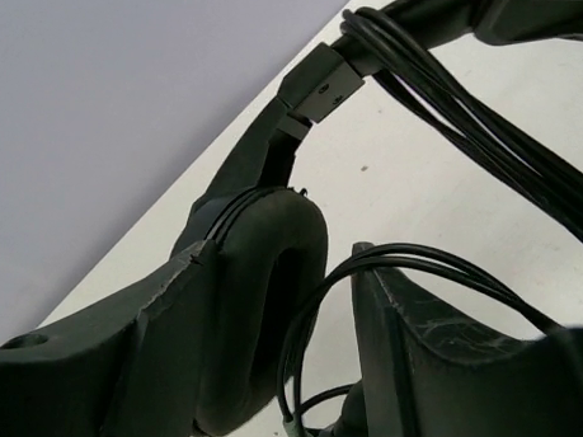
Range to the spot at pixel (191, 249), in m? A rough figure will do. I'd estimate 0.13 meters.
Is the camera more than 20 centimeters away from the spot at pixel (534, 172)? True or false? false
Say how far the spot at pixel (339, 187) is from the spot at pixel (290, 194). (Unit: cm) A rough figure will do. Close to 35 centimeters.
